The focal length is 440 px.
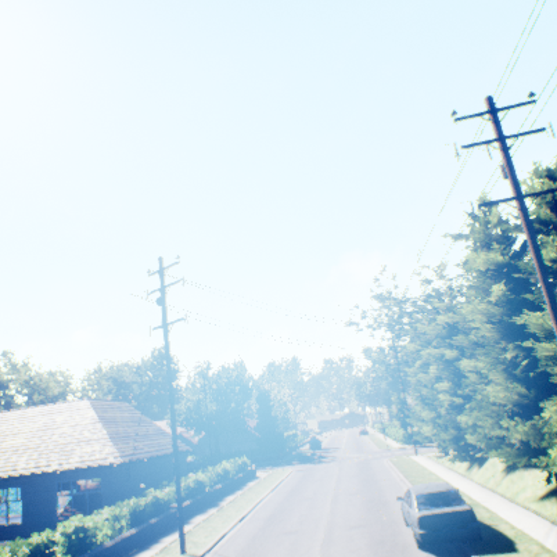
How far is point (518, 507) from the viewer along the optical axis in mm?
17039

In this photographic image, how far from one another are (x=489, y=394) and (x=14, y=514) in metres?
36.2

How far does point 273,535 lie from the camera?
683 inches

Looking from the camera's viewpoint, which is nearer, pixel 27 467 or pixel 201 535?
pixel 201 535

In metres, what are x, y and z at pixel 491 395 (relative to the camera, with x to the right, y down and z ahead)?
(9.15, 5.23, 19.49)

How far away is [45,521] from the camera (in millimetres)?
22777

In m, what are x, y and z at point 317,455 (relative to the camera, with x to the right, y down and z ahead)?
(5.02, 23.64, 57.07)

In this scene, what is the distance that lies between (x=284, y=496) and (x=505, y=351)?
52.7ft

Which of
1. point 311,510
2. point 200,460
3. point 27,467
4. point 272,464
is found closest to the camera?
point 311,510

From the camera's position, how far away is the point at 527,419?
1821 centimetres

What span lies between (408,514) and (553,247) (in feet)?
31.6

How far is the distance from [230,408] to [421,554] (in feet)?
166

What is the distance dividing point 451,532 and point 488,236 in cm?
1233

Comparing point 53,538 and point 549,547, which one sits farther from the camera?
point 53,538

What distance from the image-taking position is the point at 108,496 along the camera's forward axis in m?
22.7

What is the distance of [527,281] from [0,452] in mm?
30288

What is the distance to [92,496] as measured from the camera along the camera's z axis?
28225mm

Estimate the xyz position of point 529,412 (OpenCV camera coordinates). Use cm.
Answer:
(991, 545, 1787)

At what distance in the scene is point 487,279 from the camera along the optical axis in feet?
64.0

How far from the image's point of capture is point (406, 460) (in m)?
37.4

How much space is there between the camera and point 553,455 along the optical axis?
1235cm

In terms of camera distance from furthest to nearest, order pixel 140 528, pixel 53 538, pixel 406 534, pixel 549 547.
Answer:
pixel 140 528
pixel 406 534
pixel 53 538
pixel 549 547

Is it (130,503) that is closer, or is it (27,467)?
(130,503)
